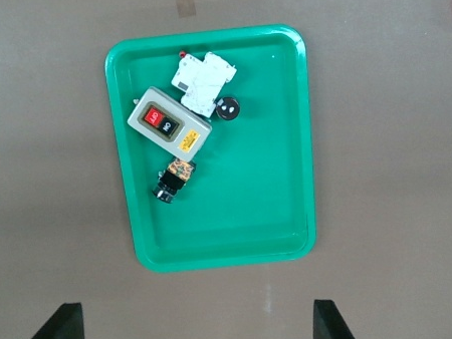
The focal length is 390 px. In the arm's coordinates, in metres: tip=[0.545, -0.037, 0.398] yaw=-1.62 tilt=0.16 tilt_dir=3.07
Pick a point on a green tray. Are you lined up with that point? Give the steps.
Green tray: at (243, 212)
Where the gripper would land: (218, 135)
Gap right in the picture ≈ 0.035 m
Gap up in the picture ≈ -0.116 m
Picture right, in the arm's axes = (cos(yaw), sin(yaw)) = (cos(-1.62), sin(-1.62)) = (-0.049, -0.999)
Picture up, in the arm's axes = (-sin(yaw), cos(yaw)) = (0.999, -0.049)
Move = gap right · picture right + gap up · picture up = 0.035 · (-0.049, -0.999) + (-0.116) · (0.999, -0.049) = (-0.118, -0.029) m
Goal = tip + move = (0.545, -0.037) + (-0.118, -0.029) = (0.427, -0.066) m
Distance to move = √((-0.118)² + (-0.029)²) = 0.122 m
Lined up (within 0.02 m)? 0.122 ≥ 0.02, so no
